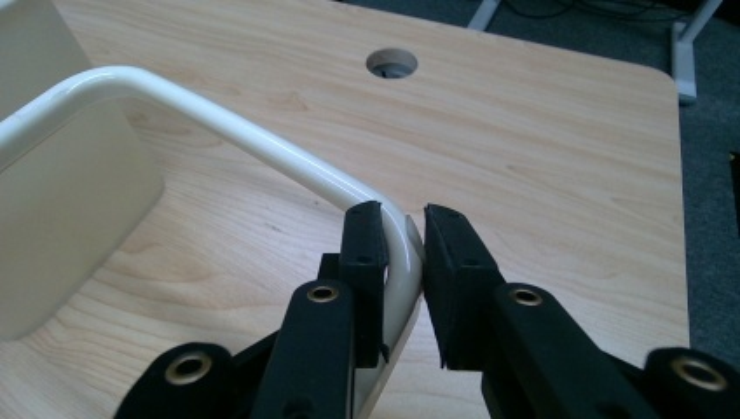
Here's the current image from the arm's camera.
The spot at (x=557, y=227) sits 258mm from the camera.
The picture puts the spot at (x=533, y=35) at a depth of 1508mm.
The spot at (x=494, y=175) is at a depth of 285mm.
